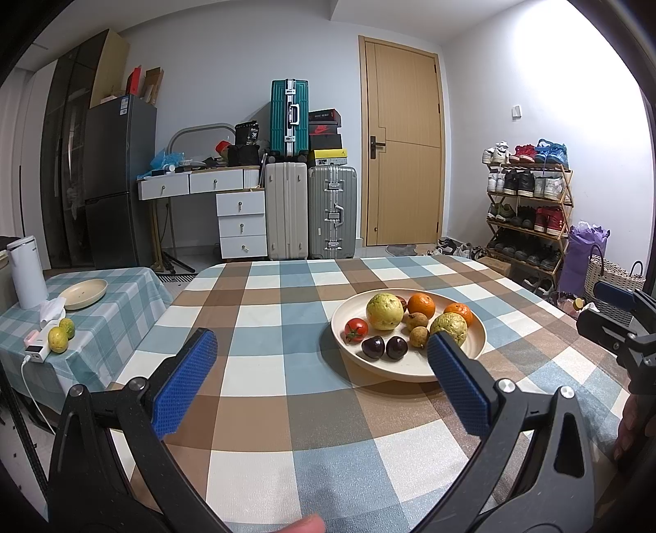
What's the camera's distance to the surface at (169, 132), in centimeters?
Roughly 247.3 cm.
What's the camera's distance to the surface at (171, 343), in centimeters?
Roughly 35.3 cm.
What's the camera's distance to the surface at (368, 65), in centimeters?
Roughly 270.4 cm.
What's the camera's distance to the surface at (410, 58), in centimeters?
Roughly 274.8 cm.
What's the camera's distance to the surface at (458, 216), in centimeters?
Roughly 331.9 cm.
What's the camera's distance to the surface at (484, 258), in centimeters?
Roughly 206.5 cm.
